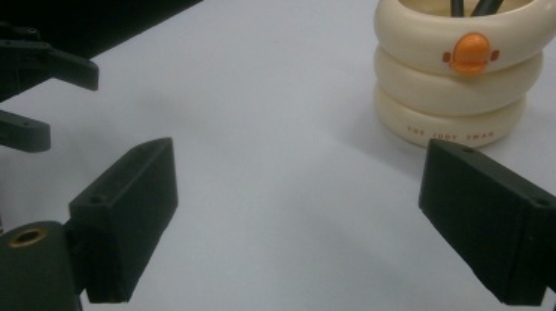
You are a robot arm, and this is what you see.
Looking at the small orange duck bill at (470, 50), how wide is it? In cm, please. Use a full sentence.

To grasp the small orange duck bill at (470, 50), the gripper must open about 1.9cm.

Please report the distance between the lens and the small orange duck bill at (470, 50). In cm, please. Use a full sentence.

The small orange duck bill at (470, 50) has a depth from the camera of 17.0cm.

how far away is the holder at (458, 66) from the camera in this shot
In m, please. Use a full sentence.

The estimated depth of the holder at (458, 66) from the camera is 0.176m.

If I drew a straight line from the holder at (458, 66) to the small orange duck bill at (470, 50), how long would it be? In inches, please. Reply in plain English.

Straight-line distance, the holder at (458, 66) to the small orange duck bill at (470, 50): 0.4in.

